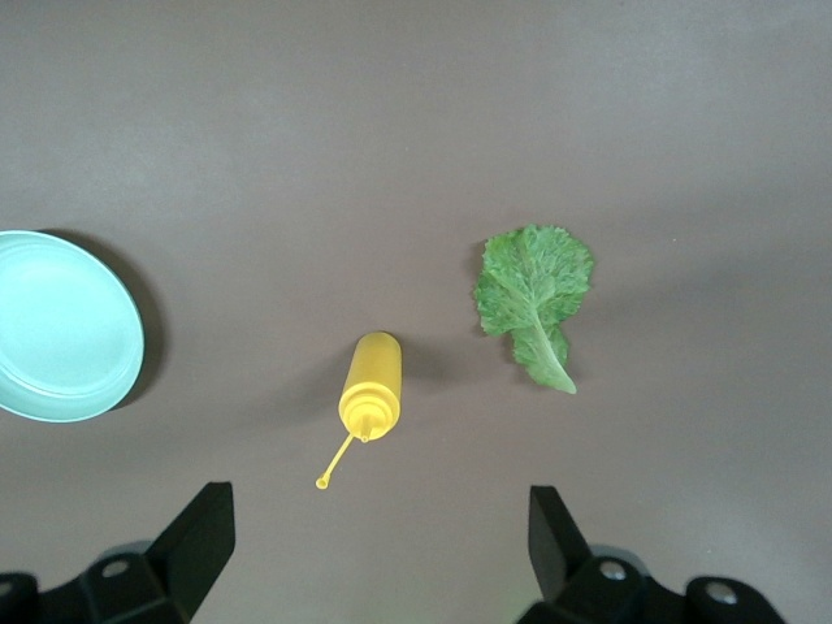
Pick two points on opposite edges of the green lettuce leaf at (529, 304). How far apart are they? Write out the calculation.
True size ≈ 14.0 cm
Edge pixels: (521, 365), (541, 226)
Size in the image = √((541 − 521)² + (365 − 226)²) = 140 px
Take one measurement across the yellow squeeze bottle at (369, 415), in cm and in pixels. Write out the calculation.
True size ≈ 4.7 cm
Edge pixels: (338, 406), (395, 423)
Size in the image = √((395 − 338)² + (423 − 406)²) = 59 px
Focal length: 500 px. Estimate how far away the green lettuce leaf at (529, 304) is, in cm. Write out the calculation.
Depth = focal length × true size / size in the image = 500 × 14.0 / 140 = 50.0 cm
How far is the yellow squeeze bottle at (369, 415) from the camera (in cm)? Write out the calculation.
Depth = focal length × true size / size in the image = 500 × 4.7 / 59 = 39.8 cm
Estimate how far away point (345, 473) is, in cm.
56.8
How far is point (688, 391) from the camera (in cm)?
54.2
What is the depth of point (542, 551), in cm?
13.1
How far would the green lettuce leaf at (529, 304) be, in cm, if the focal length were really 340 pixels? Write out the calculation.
Depth = focal length × true size / size in the image = 340 × 14.0 / 140 = 34.0 cm
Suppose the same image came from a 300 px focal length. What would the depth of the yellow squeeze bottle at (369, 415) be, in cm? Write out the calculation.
Depth = focal length × true size / size in the image = 300 × 4.7 / 59 = 23.9 cm
